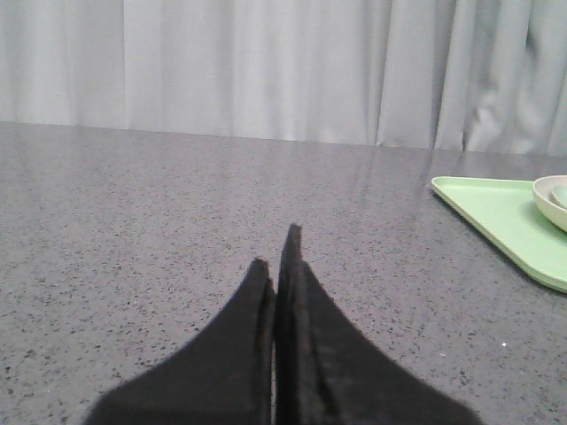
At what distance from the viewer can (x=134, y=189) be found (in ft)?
1.568

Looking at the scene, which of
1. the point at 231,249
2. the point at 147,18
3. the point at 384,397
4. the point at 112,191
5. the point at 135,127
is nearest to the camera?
the point at 384,397

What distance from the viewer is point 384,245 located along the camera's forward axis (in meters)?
0.388

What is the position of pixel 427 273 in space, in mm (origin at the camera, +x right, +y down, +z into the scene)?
(114, 64, 347)

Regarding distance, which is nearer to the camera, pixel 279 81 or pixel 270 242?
pixel 270 242

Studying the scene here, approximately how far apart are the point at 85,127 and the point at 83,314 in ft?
1.823

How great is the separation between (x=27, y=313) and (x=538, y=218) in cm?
48.1

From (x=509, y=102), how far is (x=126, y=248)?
0.705m

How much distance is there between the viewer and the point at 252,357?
71 mm

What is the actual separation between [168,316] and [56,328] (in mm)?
62

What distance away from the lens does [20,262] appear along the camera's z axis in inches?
12.51

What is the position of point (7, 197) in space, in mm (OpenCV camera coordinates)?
(-272, 4, 430)

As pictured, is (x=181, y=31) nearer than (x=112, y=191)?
No

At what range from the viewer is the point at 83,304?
276mm

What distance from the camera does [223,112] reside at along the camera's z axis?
749 millimetres

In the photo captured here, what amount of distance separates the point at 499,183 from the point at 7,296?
0.544 metres

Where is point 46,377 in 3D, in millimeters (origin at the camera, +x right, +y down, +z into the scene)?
(-118, 92, 217)

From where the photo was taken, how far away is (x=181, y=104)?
2.424 ft

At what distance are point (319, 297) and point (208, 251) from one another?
26.7 centimetres

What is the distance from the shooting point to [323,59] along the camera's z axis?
72.9cm

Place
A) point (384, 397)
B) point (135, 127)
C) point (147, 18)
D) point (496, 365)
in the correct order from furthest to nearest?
point (135, 127) > point (147, 18) > point (496, 365) > point (384, 397)

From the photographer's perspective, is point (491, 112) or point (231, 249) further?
point (491, 112)

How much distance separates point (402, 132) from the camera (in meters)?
0.779
